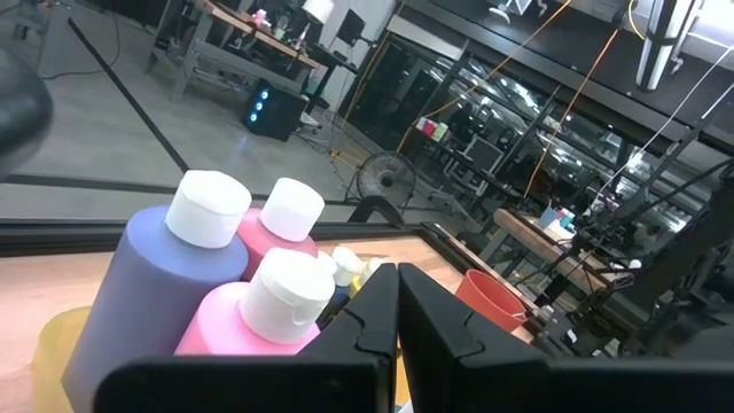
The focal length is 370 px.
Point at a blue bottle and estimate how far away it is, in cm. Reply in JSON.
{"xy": [179, 257], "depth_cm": 13.9}
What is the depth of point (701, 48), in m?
3.302
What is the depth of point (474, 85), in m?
4.464
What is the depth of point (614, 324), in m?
0.631
